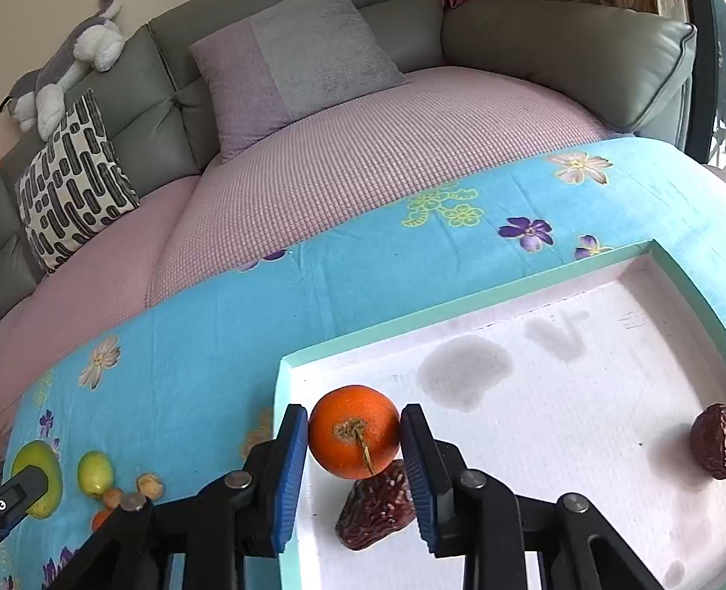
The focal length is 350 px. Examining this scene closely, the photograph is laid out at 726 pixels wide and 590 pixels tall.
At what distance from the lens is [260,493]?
7.2cm

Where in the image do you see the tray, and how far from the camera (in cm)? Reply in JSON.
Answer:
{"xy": [472, 316], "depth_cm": 22.3}

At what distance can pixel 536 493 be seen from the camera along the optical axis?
14.8 centimetres

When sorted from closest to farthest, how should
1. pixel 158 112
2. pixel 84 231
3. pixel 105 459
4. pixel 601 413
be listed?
pixel 601 413 < pixel 105 459 < pixel 84 231 < pixel 158 112

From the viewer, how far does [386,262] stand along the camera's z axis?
11.81 inches

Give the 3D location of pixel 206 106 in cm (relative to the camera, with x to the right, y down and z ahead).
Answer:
(-39.3, -49.4, 73.9)

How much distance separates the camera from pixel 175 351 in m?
0.312

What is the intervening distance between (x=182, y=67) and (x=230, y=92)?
35.0 cm

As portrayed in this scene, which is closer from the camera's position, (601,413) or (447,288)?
(601,413)

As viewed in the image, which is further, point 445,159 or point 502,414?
point 445,159

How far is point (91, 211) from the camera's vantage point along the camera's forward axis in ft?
2.148

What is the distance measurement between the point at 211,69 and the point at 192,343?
66.8cm

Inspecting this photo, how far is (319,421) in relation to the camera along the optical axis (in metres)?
0.115

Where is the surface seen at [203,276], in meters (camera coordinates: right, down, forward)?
(-0.210, -0.028, 0.430)

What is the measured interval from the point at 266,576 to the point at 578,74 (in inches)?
27.91

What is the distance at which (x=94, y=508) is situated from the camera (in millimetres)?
212

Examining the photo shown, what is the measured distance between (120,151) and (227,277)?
2.455 feet

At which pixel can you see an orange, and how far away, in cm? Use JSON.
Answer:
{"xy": [353, 430], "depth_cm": 11.1}

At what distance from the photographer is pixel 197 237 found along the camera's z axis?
467 mm
